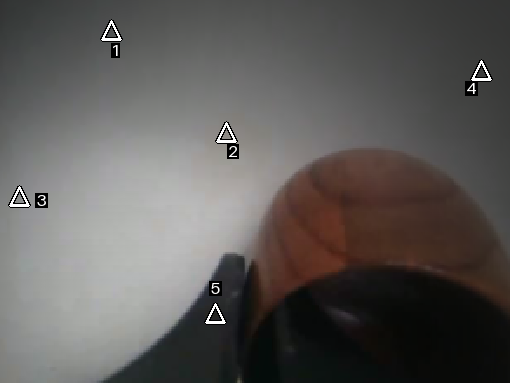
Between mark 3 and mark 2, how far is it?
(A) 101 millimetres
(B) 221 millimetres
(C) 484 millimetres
(A) 101 millimetres
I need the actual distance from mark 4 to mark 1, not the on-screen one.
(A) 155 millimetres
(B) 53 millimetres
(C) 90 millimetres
(A) 155 millimetres
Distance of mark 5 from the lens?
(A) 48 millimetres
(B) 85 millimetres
(B) 85 millimetres
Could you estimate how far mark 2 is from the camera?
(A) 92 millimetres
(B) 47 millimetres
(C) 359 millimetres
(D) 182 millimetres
(D) 182 millimetres
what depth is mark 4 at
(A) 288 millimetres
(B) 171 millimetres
(B) 171 millimetres
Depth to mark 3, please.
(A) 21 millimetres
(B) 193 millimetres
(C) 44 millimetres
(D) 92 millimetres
(B) 193 millimetres
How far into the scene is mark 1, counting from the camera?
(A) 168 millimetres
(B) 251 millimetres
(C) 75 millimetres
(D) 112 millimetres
(A) 168 millimetres
